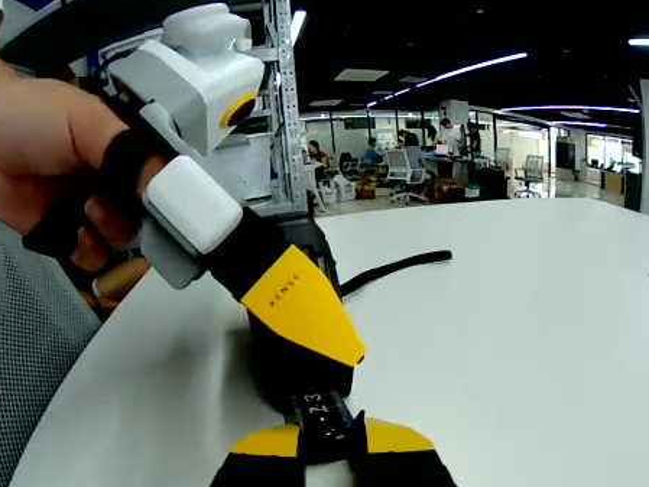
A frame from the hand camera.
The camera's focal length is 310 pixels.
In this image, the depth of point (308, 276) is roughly 115 mm.
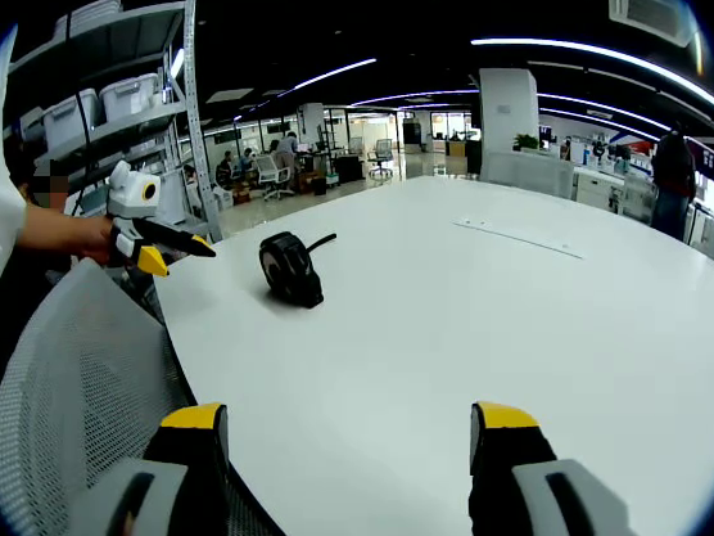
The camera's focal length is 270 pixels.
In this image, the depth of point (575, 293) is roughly 300 mm.
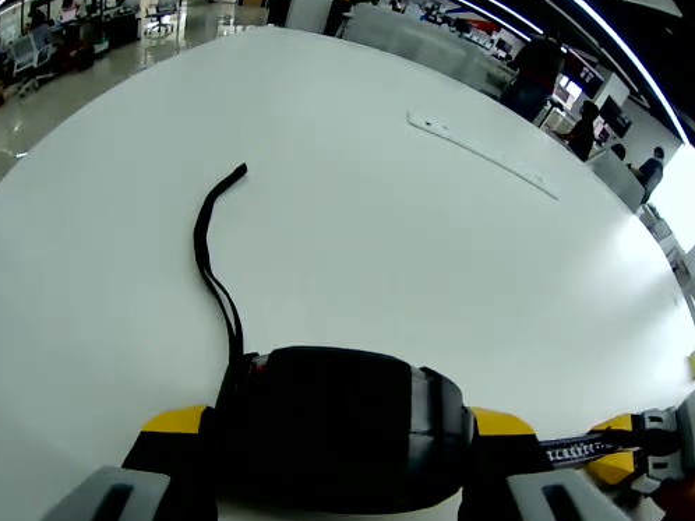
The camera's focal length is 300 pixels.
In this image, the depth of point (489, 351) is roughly 181 mm.
